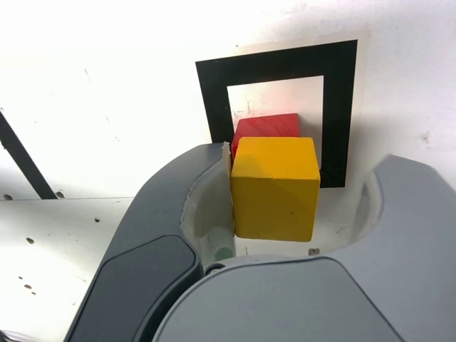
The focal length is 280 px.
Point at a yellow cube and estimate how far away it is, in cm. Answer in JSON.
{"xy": [276, 172], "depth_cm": 12.1}
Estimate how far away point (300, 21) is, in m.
0.156
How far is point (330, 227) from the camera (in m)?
0.240
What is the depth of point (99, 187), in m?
0.256
